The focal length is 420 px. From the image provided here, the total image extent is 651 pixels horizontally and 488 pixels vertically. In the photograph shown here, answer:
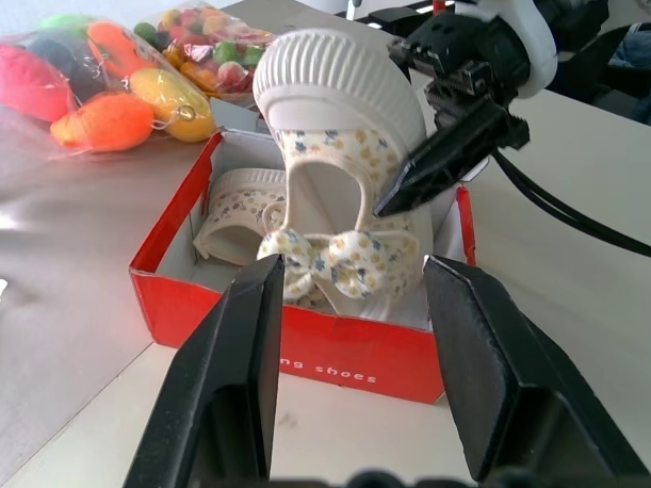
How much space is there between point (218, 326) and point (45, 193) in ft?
1.07

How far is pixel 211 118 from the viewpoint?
385 mm

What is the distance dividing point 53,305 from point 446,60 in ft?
0.89

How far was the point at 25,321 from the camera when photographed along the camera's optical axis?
0.25 m

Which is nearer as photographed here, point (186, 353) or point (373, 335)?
point (186, 353)

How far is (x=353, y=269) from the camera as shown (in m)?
0.21

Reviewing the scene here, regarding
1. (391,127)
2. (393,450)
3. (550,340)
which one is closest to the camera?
(550,340)

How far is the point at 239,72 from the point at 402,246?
313 millimetres

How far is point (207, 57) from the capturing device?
0.44 m

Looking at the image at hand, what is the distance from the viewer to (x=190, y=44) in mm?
455

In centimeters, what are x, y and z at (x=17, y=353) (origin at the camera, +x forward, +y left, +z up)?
(24.0, 18.1, -6.4)

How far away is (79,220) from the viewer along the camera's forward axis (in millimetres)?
313

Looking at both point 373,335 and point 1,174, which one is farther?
point 1,174

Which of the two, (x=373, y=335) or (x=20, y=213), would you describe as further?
(x=20, y=213)

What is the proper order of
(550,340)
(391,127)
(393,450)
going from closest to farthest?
(550,340), (391,127), (393,450)

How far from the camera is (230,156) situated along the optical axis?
0.31m

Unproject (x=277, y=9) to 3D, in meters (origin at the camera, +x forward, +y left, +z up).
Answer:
(0.696, 0.080, 0.391)

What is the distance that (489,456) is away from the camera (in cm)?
6.8

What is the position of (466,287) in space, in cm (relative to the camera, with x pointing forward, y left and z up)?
(8.0, -2.7, -0.8)

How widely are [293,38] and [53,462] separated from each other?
0.24 m

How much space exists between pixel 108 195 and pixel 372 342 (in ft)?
0.82

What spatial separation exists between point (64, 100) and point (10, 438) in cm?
25.2

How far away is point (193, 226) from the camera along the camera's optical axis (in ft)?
0.92
